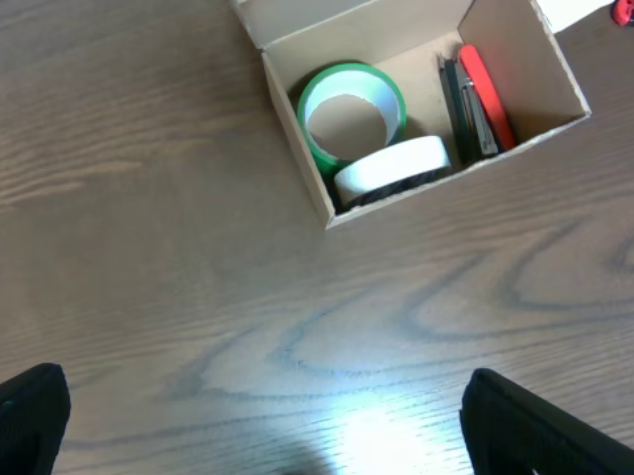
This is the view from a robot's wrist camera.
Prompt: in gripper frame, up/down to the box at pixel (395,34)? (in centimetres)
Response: 6.8 centimetres up

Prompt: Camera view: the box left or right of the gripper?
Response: right

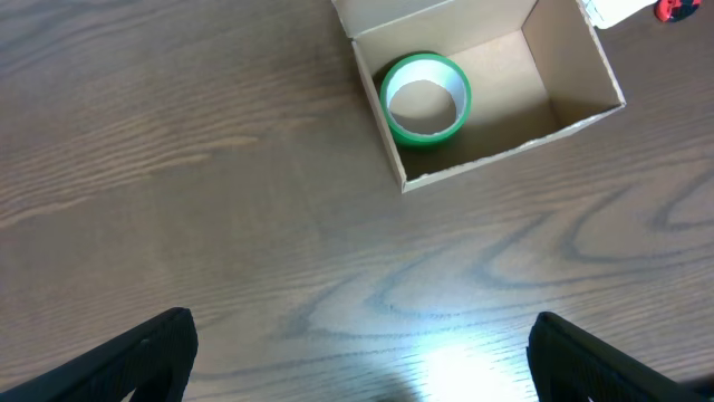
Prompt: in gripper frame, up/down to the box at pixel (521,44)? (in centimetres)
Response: 5.3 centimetres up

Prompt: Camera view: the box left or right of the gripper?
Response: right

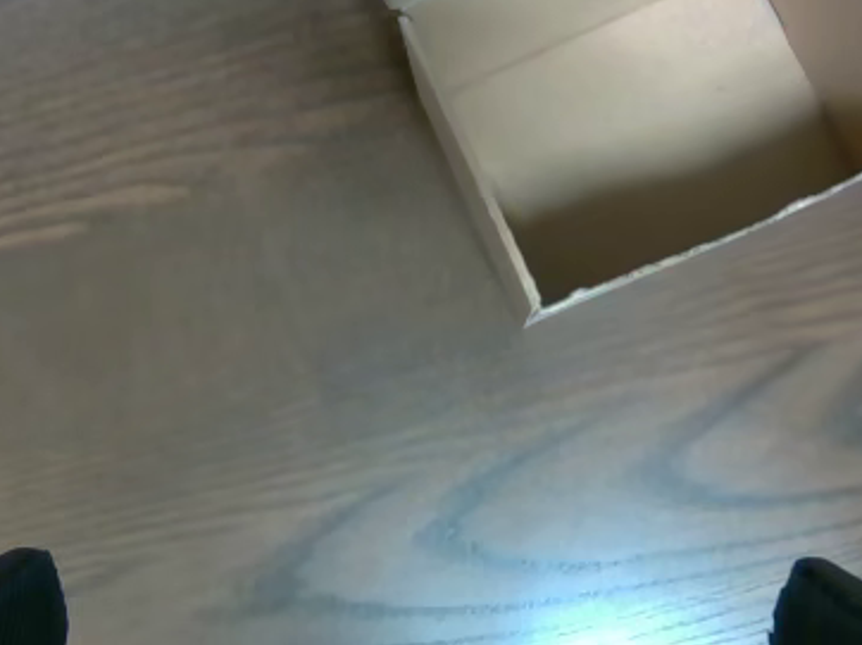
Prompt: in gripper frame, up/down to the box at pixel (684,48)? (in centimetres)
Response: 2.4 centimetres up

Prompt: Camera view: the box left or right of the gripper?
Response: right

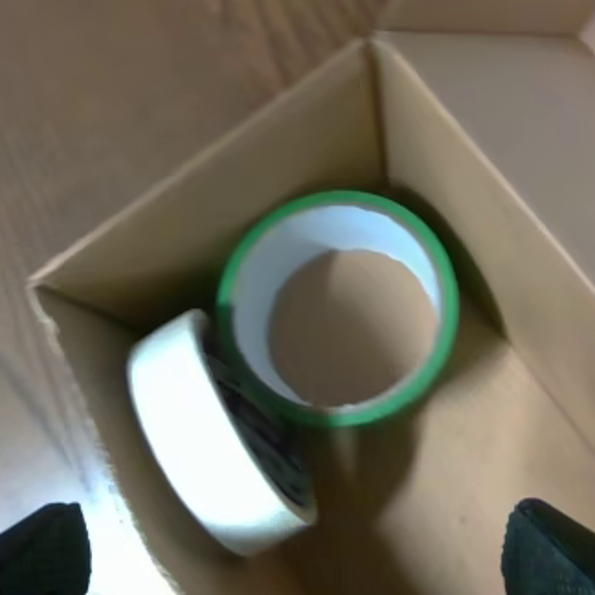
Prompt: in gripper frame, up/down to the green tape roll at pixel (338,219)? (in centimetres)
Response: 1.1 centimetres up

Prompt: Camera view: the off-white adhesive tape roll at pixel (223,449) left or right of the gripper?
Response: left

